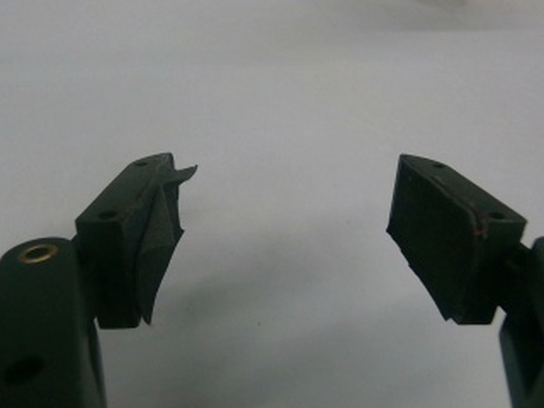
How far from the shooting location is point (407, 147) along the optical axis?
0.18 meters

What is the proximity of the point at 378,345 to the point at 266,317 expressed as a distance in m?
0.04

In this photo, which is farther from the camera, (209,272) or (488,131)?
(488,131)

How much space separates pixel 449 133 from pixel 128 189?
0.17 m

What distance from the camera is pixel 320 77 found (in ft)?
0.67

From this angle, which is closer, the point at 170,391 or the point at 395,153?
the point at 170,391

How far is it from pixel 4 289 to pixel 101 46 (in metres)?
0.15

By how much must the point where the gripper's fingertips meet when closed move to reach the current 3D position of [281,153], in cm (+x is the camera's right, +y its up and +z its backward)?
(0.1, 1.7, -5.4)

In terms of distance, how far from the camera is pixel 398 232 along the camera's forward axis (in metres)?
0.11

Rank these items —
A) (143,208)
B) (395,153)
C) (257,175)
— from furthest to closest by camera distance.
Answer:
(395,153) > (257,175) > (143,208)

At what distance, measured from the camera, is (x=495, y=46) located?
0.28 m

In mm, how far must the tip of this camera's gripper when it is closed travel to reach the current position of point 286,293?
37

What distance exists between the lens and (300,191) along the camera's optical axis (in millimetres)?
151

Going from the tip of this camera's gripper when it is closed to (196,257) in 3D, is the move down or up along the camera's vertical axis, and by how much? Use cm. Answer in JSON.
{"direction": "down", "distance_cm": 2.2}

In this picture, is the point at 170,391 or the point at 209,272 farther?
the point at 209,272

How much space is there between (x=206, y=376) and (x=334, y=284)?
0.05m

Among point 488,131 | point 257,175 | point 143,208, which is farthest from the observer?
point 488,131

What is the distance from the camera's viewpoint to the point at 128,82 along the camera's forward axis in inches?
6.59

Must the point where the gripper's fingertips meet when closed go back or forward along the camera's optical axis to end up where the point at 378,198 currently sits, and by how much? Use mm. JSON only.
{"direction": "forward", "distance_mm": 50}

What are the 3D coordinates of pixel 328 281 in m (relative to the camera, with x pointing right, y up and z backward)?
(0.020, -0.027, -0.129)

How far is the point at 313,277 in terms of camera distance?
0.13 m

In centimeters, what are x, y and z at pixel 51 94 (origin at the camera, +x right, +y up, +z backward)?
(-9.2, 4.6, -15.3)

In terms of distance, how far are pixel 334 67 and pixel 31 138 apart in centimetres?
15.7

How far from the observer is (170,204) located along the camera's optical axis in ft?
0.34

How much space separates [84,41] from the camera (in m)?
0.18

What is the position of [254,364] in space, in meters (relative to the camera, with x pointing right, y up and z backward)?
(-0.005, -0.047, -0.107)
